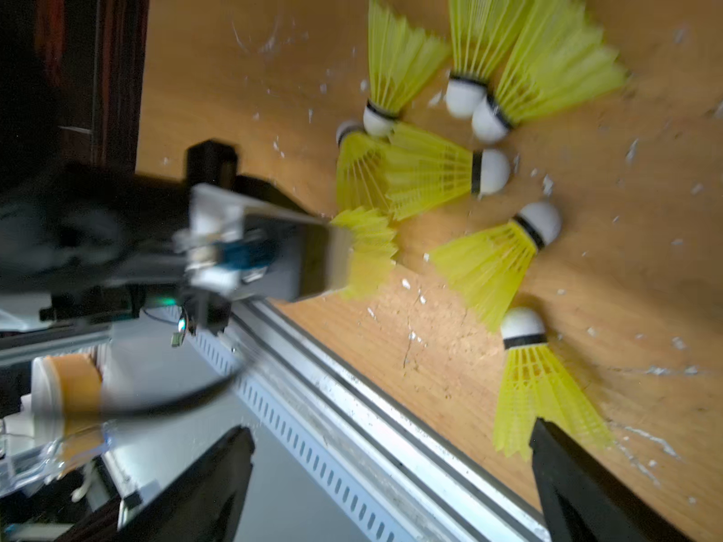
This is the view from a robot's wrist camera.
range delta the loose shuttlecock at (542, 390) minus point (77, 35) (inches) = -13.6
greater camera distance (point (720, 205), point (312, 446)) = point (312, 446)
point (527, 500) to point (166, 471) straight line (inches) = 23.2
